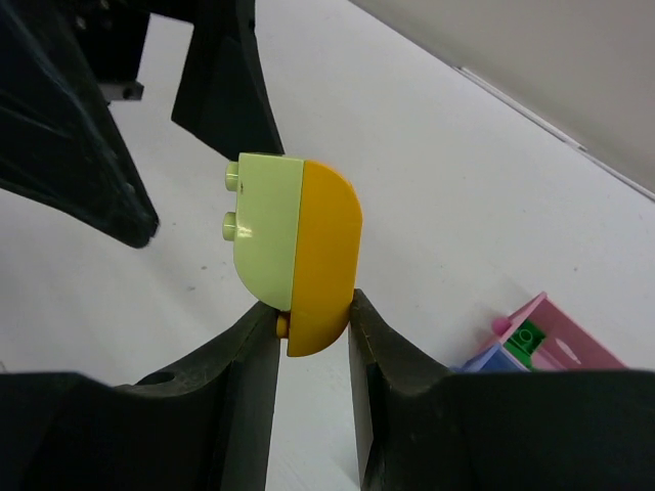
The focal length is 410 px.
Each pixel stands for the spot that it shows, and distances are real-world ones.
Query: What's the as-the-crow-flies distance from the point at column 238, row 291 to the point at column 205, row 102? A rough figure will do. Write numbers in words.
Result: Two hundred sixty-nine millimetres.
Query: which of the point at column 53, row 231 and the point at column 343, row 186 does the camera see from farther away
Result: The point at column 53, row 231.
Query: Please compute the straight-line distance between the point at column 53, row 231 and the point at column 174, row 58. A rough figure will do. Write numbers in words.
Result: Three hundred sixteen millimetres.
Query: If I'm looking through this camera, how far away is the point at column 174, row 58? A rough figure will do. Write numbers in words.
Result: Six hundred nine millimetres.
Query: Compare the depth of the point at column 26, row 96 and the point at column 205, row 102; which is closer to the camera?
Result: The point at column 26, row 96.
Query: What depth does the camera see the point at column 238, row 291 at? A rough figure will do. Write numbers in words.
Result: Four hundred forty-five millimetres.
